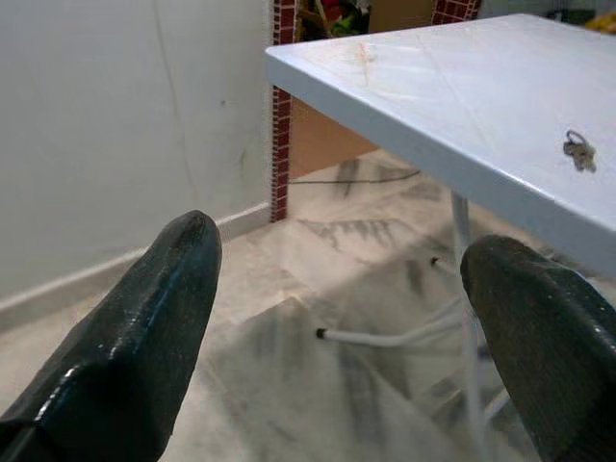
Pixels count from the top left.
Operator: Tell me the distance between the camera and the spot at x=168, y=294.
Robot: About 7 cm.
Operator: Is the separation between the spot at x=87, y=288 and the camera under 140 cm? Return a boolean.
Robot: True
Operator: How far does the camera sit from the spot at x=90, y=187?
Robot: About 92 cm.
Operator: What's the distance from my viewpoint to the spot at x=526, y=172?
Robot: About 32 cm.
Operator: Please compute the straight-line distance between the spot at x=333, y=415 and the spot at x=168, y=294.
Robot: About 91 cm.
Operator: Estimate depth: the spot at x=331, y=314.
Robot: About 107 cm.
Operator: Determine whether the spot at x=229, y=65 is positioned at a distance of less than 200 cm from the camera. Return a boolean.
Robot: True
